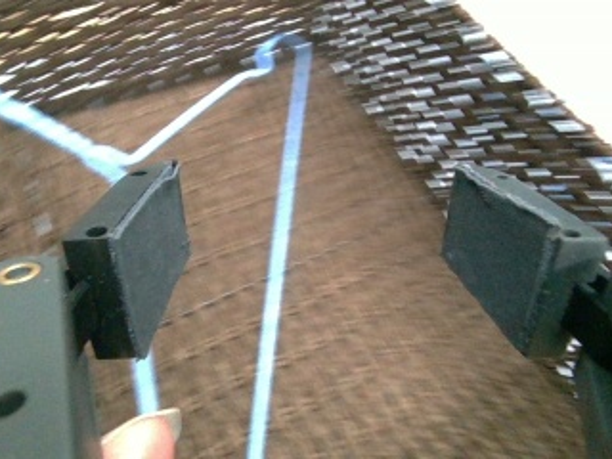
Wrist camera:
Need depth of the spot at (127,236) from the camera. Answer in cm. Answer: Approximately 7.9 centimetres
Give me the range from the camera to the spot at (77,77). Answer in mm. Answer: Approximately 283 millimetres
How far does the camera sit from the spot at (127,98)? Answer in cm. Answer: Approximately 30.2 centimetres
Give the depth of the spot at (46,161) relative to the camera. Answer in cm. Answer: Approximately 26.3 centimetres
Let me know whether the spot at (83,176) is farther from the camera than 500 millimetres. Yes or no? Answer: No
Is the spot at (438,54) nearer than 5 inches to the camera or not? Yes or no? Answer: No
